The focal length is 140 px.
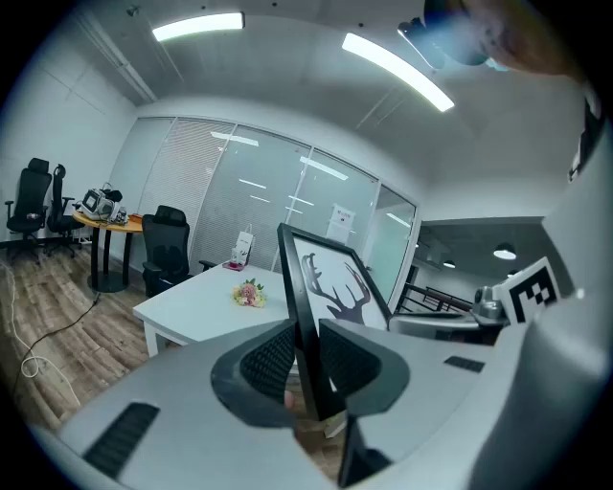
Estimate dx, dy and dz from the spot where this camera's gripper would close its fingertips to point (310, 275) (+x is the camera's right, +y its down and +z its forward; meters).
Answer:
(-0.003, -0.023, 0.036)

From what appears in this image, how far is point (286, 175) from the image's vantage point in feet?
5.49

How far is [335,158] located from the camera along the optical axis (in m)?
1.75

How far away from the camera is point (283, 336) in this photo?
0.09 m

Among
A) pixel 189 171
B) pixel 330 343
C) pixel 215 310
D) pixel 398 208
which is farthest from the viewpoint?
pixel 398 208

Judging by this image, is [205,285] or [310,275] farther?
[205,285]

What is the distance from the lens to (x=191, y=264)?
1.57 meters

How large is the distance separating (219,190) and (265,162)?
2.212ft

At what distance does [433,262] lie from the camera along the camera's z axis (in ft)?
11.33

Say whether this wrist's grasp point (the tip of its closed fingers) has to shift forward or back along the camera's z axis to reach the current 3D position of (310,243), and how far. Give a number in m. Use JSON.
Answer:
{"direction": "forward", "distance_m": 0.072}

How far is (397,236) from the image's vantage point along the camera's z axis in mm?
2106

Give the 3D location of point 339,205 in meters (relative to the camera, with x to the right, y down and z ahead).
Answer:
(0.434, -0.530, 1.805)

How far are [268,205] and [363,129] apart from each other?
189.7 centimetres

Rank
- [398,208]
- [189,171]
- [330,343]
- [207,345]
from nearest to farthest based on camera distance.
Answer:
[207,345] < [330,343] < [189,171] < [398,208]

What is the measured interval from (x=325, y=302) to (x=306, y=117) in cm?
246.0

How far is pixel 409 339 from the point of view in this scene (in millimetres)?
62

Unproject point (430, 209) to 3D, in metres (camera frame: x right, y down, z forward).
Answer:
(2.122, -0.632, 1.973)

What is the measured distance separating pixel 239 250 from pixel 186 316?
0.68 meters

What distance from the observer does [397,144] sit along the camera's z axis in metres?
1.90

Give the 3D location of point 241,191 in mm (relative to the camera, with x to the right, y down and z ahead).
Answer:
(-780, -660, 1610)

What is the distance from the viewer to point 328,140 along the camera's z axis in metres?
1.74

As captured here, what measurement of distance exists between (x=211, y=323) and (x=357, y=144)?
98.68 inches

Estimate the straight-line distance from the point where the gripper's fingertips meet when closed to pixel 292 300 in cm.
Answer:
2.3

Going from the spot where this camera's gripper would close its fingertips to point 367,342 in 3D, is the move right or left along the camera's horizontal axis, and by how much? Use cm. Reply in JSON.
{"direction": "right", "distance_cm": 2.6}

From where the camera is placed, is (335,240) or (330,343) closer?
(330,343)

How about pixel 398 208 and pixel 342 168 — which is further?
pixel 398 208

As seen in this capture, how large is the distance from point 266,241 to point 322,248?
5.212 ft
